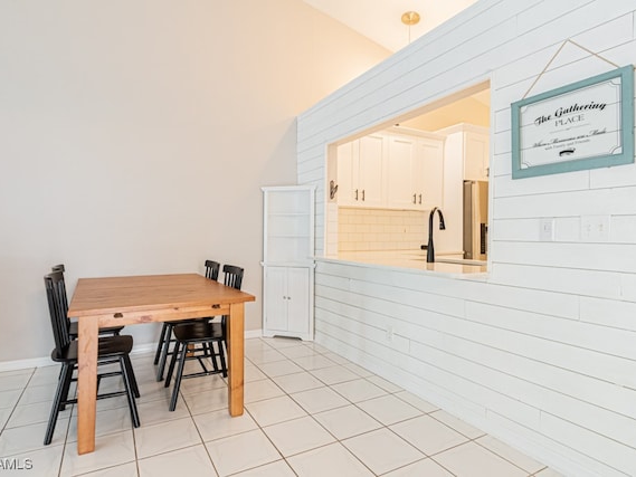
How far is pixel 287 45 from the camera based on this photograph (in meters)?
4.42

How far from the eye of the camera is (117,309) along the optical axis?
2.08 metres

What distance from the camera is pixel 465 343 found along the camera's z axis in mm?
2413

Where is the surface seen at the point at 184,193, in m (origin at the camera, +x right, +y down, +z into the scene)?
(-1.40, -0.47, 3.91)

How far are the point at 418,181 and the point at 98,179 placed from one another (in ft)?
11.7

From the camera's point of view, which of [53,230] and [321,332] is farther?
[321,332]

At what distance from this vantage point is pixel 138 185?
3.69 m

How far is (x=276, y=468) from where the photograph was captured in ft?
6.28

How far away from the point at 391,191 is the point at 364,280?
1.56m

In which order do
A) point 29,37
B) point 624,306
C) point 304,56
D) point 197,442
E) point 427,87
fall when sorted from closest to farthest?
point 624,306
point 197,442
point 427,87
point 29,37
point 304,56

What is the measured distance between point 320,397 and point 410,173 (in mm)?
2985

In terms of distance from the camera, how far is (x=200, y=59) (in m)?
3.97

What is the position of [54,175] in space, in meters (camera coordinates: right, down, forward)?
(-2.40, -0.57, 3.36)

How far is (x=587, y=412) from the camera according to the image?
5.87 ft

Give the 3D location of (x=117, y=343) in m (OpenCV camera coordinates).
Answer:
(-1.31, 0.69, 2.44)

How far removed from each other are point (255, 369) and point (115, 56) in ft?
10.6

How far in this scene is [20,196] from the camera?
10.7ft

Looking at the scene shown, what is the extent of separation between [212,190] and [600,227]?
339 cm

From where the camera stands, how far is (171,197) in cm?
384

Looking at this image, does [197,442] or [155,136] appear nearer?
[197,442]

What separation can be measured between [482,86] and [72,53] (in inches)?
139

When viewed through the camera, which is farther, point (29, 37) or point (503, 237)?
point (29, 37)

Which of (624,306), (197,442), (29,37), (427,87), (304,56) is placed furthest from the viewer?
(304,56)
